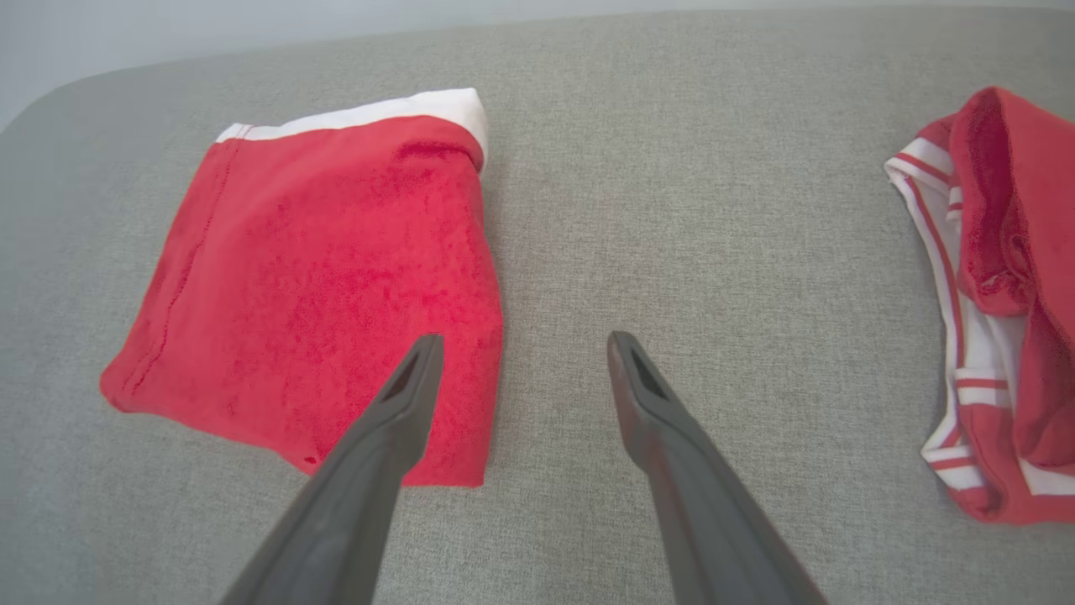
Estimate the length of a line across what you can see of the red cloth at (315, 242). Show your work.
Physical size ~ 16.5 cm
Edge pixels: (289, 461), (331, 114)
Apparent size = sqrt((331 - 289)**2 + (461 - 114)**2) = 350 px
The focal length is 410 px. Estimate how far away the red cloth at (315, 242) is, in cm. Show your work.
Depth = focal length * physical size / apparent size = 410 * 16.5 / 350 = 19.3 cm
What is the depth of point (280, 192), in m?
0.181
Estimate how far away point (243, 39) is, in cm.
48.5
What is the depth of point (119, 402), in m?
0.164
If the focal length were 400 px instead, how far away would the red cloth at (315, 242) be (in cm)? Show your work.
Depth = focal length * physical size / apparent size = 400 * 16.5 / 350 = 18.9 cm
